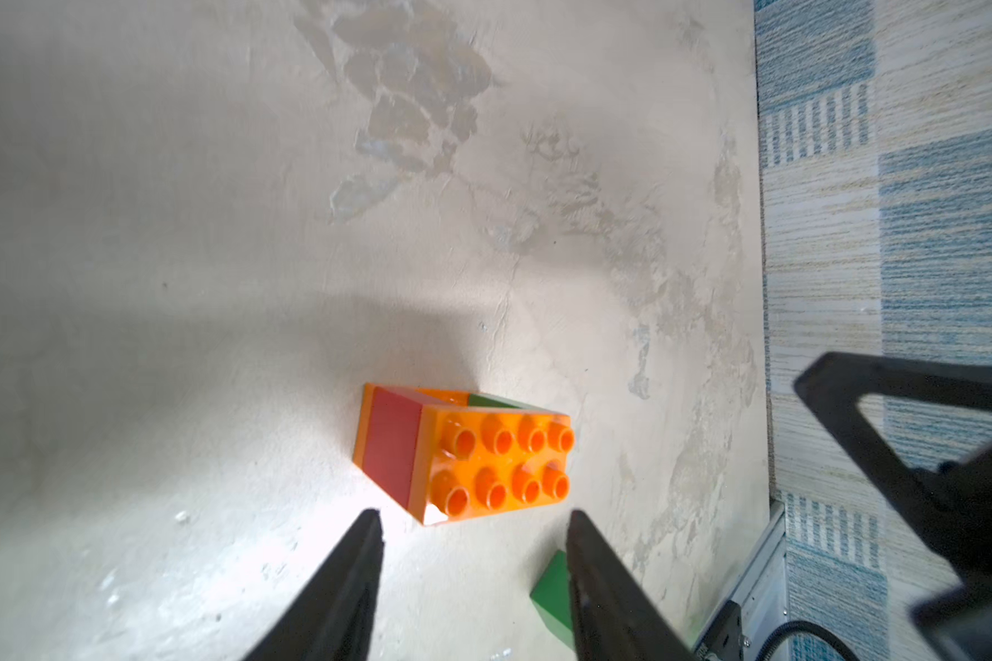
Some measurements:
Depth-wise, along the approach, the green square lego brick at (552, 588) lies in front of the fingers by 6 centimeters.
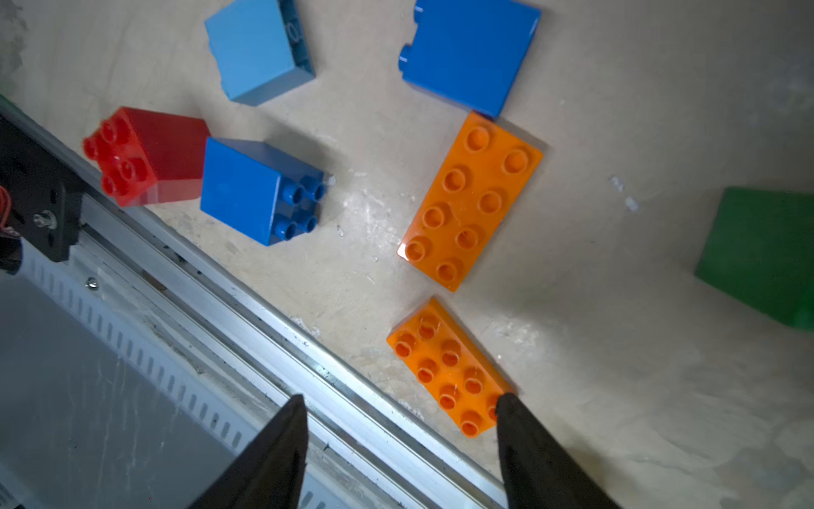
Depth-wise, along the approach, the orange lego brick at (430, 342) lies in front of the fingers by 4 centimeters.
